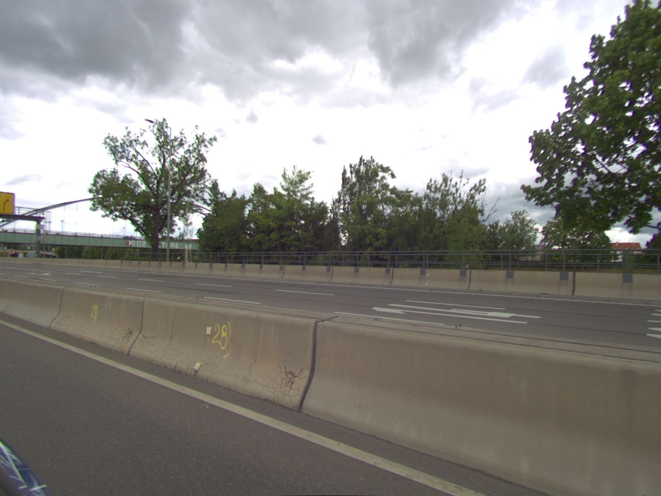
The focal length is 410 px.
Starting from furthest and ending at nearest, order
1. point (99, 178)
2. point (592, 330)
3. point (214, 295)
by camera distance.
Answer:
point (99, 178) > point (214, 295) > point (592, 330)

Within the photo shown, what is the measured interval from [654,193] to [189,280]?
2278cm

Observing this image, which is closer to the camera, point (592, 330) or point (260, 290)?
point (592, 330)

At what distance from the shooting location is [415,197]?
22557 mm

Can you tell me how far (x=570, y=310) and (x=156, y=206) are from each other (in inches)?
1682

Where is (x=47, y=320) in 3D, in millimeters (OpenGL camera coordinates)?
(-5848, -1451, -8529)

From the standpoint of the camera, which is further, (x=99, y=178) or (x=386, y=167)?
(x=99, y=178)

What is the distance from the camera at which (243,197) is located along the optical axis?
36291mm

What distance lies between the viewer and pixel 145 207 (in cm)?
4556

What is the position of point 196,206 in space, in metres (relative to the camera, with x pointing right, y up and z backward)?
(-15.94, 4.84, -48.89)

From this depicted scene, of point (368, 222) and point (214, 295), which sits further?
point (368, 222)

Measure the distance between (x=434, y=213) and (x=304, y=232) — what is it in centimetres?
961

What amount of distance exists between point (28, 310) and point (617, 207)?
69.6 feet

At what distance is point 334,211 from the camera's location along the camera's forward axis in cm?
2816

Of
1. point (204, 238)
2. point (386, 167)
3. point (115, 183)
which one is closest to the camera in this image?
point (386, 167)

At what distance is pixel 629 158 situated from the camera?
19.1 meters

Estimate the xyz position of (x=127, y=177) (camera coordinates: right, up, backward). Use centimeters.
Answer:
(-2386, 798, -4836)

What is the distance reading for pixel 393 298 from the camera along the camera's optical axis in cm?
1381

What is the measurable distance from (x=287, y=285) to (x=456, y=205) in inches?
451

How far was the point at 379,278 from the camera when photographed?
18533 mm

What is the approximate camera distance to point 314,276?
21135 mm

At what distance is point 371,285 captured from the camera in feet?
59.5

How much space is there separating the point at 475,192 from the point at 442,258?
5.04 m
